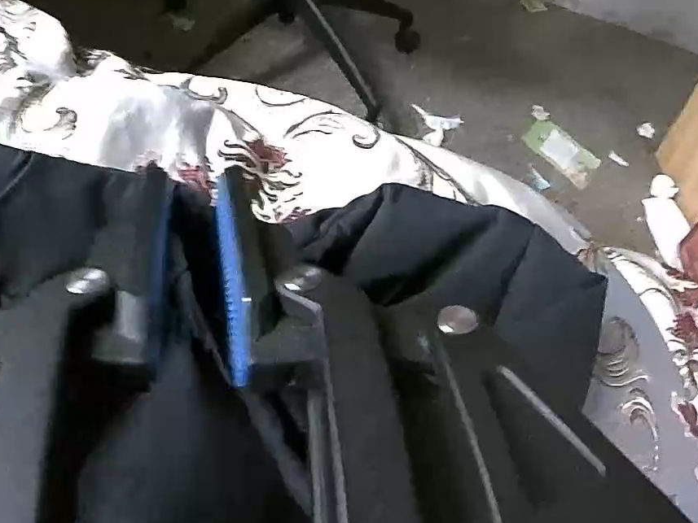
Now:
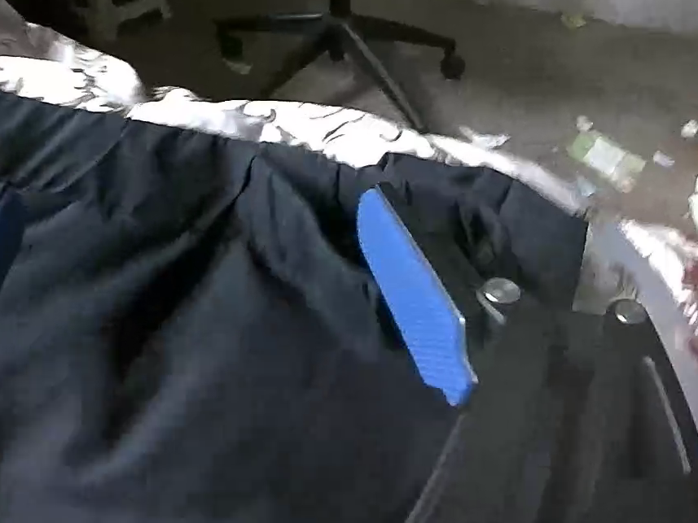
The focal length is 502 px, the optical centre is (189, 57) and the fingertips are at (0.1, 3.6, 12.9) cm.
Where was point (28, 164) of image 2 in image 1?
out of view
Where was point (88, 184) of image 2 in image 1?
out of view
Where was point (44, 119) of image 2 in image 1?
out of view
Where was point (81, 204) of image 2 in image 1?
out of view
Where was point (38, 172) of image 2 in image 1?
out of view
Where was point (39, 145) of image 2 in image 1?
out of view
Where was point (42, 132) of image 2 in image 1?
out of view
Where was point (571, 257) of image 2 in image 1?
[590, 330]
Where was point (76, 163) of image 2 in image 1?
out of view
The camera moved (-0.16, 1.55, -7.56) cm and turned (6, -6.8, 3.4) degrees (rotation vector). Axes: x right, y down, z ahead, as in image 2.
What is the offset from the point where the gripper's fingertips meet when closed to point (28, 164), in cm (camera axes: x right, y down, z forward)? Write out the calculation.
In image 1: out of view, so can't triangulate
Estimated depth ≈ 18.5 cm
Right of the camera ≈ -6.3 cm
Down from the camera ≈ 4.2 cm
From the fingertips = (right, down, depth) - fingertips = (-6.3, 4.2, 18.5) - (0.1, 3.6, 12.9) = (-6.4, 0.6, 5.6) cm
Between the fingers? no
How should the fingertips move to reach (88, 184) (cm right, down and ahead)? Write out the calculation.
In image 1: out of view, so can't triangulate
Estimated depth ≈ 18.3 cm
Right of the camera ≈ -3.8 cm
Down from the camera ≈ 4.8 cm
From the fingertips = (right, down, depth) - fingertips = (-3.8, 4.8, 18.3) - (0.1, 3.6, 12.9) = (-3.9, 1.2, 5.4) cm
Between the fingers? no
